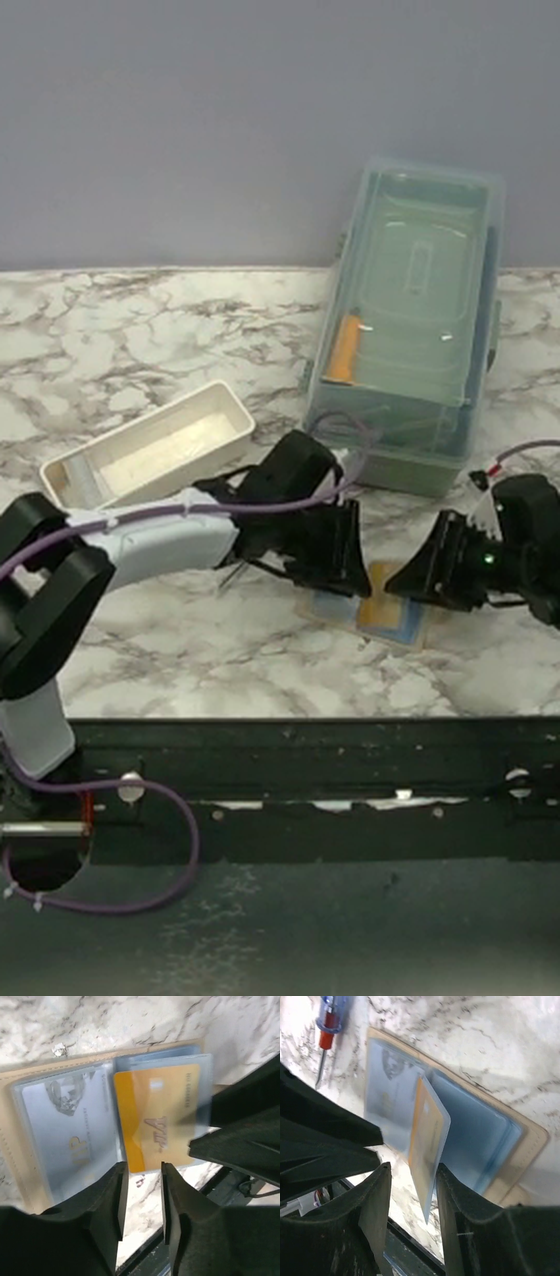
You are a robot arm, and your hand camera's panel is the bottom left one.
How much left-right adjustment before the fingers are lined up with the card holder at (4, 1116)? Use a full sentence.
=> Relative to the jaws, the side-to-side position of the card holder at (4, 1116) is 6.8 centimetres left.
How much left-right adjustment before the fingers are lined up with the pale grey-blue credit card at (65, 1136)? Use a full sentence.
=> Relative to the jaws, the side-to-side position of the pale grey-blue credit card at (65, 1136) is 4.6 centimetres left.
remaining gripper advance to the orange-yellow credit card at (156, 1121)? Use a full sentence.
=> Moving straight along its axis, the tool tip reaches the level of the orange-yellow credit card at (156, 1121) after 3.2 centimetres.
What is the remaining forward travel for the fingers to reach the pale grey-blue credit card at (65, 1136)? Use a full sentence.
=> The axial distance from the jaws to the pale grey-blue credit card at (65, 1136) is 0.6 centimetres.
